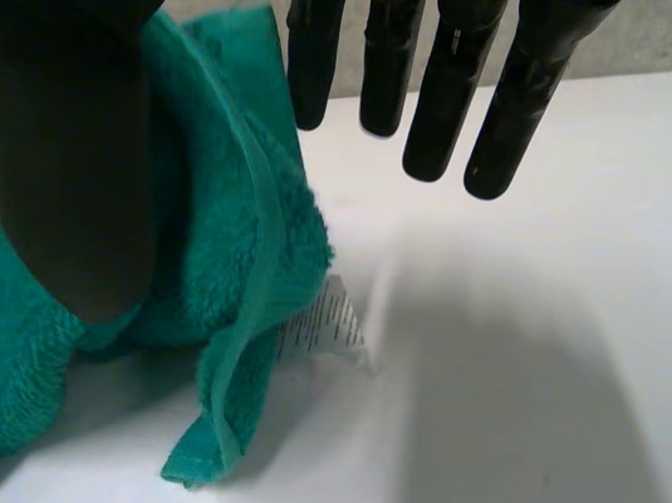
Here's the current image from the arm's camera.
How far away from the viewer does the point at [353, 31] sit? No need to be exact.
62 cm.

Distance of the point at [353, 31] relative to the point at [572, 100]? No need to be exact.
27 cm.

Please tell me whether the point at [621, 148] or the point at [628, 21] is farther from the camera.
The point at [628, 21].

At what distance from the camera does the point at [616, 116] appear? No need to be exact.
48 cm.

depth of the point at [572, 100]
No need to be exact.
53 cm.

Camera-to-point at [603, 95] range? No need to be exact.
53 cm.

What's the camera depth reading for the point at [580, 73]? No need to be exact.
60 cm.

